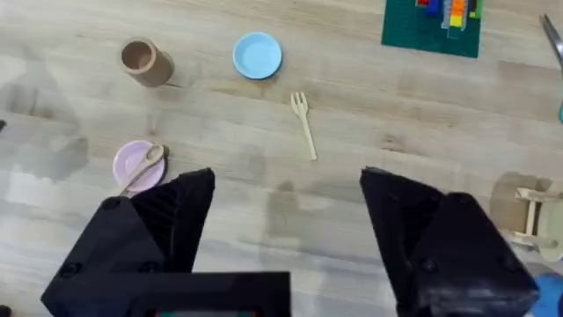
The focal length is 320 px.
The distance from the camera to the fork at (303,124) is 20.2 inches.
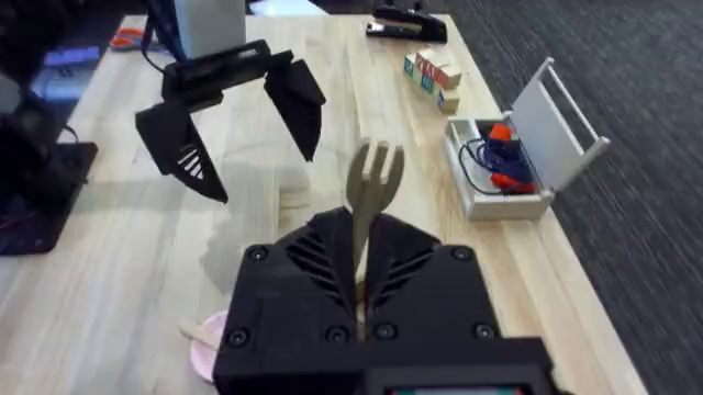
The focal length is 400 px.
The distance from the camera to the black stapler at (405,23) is 35.4 inches.
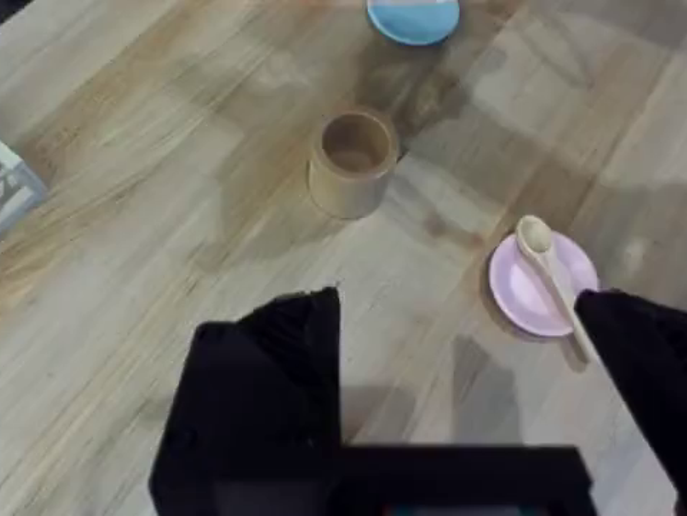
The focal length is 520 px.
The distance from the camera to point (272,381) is 6.1 inches.
